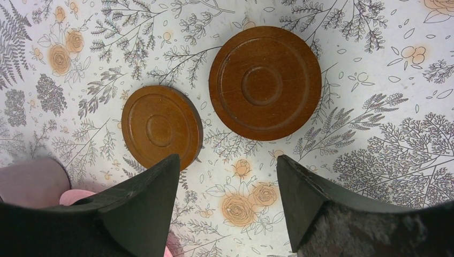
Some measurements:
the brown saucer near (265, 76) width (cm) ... 11
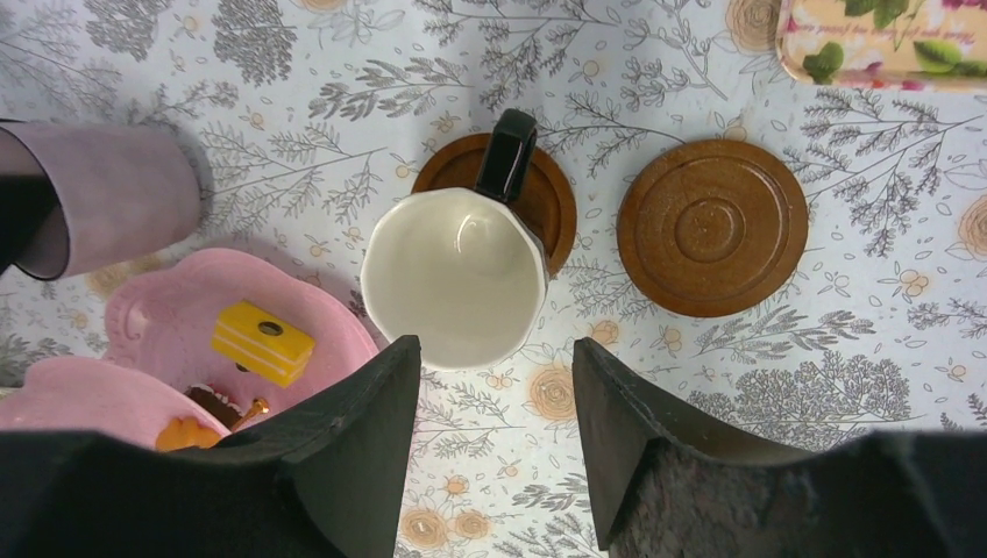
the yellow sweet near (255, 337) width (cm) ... 4
